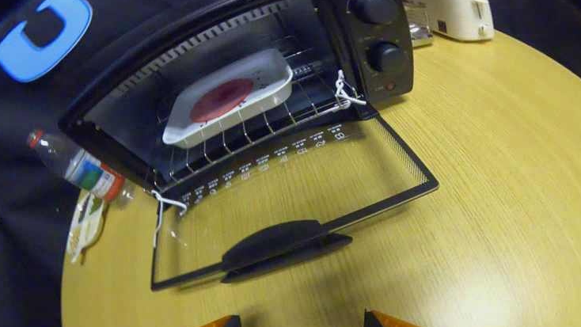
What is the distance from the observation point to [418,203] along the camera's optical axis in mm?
188

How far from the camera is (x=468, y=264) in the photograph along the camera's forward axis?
0.462ft

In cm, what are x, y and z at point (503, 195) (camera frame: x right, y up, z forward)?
(18.1, -2.0, 16.0)

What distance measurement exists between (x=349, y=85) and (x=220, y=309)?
0.266 meters

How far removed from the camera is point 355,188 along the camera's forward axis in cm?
21.3

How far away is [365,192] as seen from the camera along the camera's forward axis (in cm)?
20.6

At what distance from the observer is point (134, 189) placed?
1.109 feet

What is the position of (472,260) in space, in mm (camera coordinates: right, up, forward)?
(138, -76, 141)

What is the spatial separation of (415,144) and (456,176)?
5.5cm

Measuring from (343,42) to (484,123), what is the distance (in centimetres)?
17.0

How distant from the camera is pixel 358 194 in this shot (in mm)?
208

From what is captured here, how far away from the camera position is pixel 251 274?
0.624ft

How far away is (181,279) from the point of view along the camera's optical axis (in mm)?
193

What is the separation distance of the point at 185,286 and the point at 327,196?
17.3cm

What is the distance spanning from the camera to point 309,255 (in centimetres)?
18.5

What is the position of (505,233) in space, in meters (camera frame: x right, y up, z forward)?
(0.171, -0.054, 0.141)

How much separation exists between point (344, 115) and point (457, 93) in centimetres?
14.8
